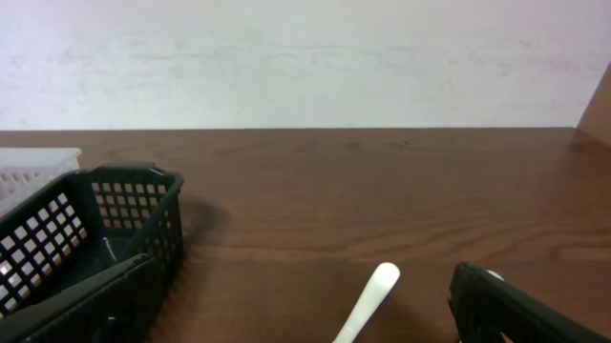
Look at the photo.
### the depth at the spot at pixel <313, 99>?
23 in

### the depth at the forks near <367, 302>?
11 in

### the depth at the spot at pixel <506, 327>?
3 in

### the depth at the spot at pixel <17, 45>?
21 in

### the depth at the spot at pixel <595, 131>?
23 in

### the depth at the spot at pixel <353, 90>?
23 in

